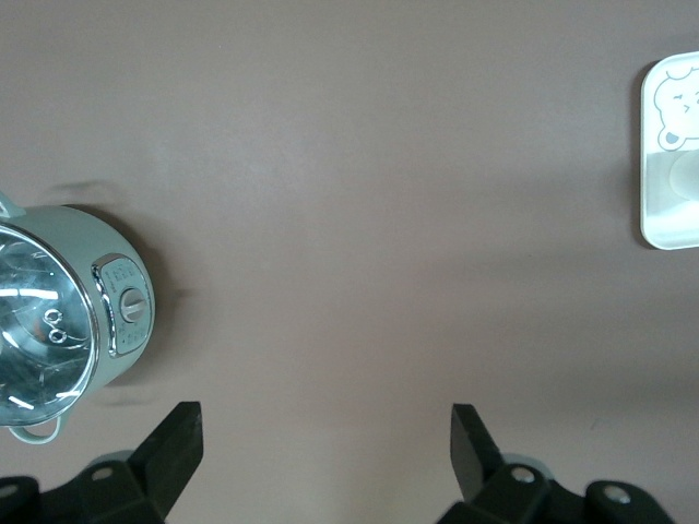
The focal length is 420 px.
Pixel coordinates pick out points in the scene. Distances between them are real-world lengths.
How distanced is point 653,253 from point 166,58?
2.130ft

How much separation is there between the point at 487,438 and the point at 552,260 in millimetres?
464

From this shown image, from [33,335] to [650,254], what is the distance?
77.9cm

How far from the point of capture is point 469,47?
48.8 centimetres

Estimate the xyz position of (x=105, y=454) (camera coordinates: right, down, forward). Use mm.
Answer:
(-380, 289, 644)

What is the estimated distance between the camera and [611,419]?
57.2cm

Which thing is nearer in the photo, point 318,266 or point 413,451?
point 318,266

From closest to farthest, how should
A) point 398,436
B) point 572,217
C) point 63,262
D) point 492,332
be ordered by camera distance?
point 63,262
point 572,217
point 492,332
point 398,436

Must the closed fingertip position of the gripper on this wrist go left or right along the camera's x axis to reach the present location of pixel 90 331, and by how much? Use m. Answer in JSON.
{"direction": "left", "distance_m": 0.273}

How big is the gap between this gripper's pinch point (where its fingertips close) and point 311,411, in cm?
46.3

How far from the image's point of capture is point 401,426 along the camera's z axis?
59.7 centimetres

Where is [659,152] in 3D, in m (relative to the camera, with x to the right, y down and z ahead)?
(0.360, -0.135, 0.494)

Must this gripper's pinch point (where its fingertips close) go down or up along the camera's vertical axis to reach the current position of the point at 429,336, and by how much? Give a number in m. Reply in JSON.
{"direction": "down", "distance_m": 0.031}

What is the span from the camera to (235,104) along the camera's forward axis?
0.521 m

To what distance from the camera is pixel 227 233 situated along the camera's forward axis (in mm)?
556

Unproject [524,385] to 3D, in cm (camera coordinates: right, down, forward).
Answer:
(23.3, 16.2, 57.1)

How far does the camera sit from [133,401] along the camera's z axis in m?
0.621

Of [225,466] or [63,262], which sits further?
[225,466]

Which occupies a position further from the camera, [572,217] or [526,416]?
[526,416]

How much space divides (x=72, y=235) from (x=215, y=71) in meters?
0.256

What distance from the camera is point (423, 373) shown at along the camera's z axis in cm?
57.8

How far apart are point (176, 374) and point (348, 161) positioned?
0.389 metres

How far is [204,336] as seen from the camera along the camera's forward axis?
0.591 m

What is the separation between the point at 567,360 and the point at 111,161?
65.4 cm

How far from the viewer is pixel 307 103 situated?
515 mm

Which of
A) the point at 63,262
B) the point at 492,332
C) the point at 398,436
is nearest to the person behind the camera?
the point at 63,262

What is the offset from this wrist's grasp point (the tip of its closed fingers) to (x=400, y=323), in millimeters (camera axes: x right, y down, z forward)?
(73, 14, 401)
